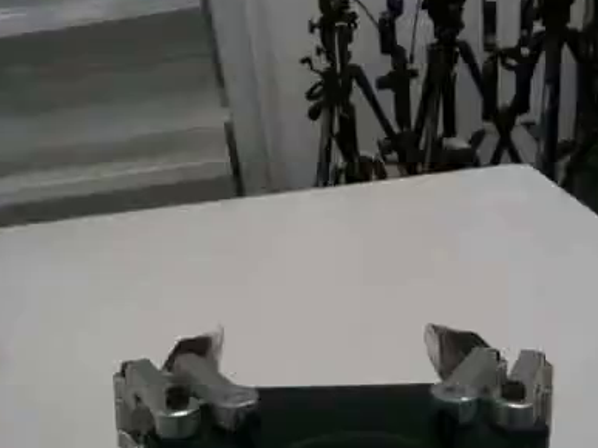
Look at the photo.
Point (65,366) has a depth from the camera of 409 millimetres.
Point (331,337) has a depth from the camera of 393 millimetres.
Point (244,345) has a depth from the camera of 401 millimetres.
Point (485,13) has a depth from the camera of 1288 millimetres.
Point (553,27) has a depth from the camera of 1200 millimetres.
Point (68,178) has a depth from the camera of 1230 millimetres.
